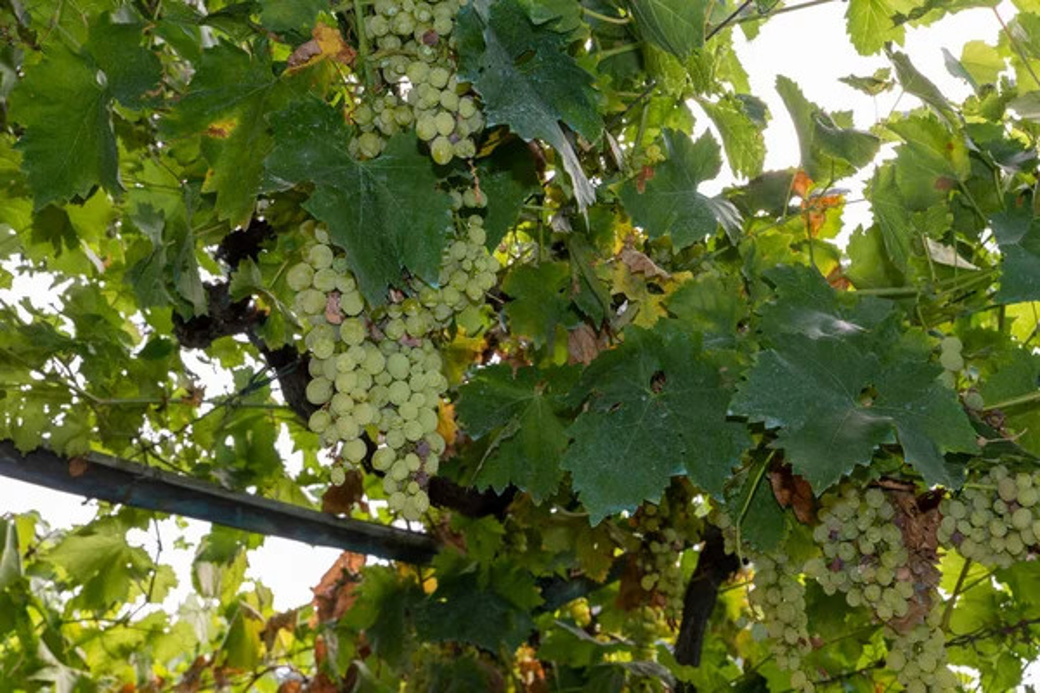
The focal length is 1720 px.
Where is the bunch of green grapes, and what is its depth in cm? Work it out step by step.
Pixel: (370, 378)
Endpoints: (304, 229), (425, 510)
Span in pixels = sqrt((425 - 304)^2 + (510 - 229)^2) = 306 px
Real span: about 21.8 cm
Distance from the camera = focal length * real span / span in pixels = 1720 * 21.8 / 306 = 122.5 cm
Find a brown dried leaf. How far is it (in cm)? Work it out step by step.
Pixel: (919, 551)
Endpoints: (912, 489), (919, 622)
Span in pixels = sqrt((919 - 912)^2 + (622 - 489)^2) = 133 px
Real span: about 11.6 cm
Distance from the camera = focal length * real span / span in pixels = 1720 * 11.6 / 133 = 150.0 cm
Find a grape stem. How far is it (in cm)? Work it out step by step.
Pixel: (955, 595)
Endpoints: (943, 629), (968, 558)
Span in pixels = sqrt((968 - 943)^2 + (629 - 558)^2) = 75 px
Real span: about 7.7 cm
Distance from the camera = focal length * real span / span in pixels = 1720 * 7.7 / 75 = 176.6 cm
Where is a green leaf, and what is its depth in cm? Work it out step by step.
Pixel: (850, 390)
Endpoints: (767, 333), (975, 451)
Span in pixels = sqrt((975 - 767)^2 + (451 - 333)^2) = 239 px
Real span: about 17.5 cm
Distance from the camera = focal length * real span / span in pixels = 1720 * 17.5 / 239 = 125.9 cm
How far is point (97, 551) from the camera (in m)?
2.238
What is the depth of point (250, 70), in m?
1.272
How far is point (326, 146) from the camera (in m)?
1.184
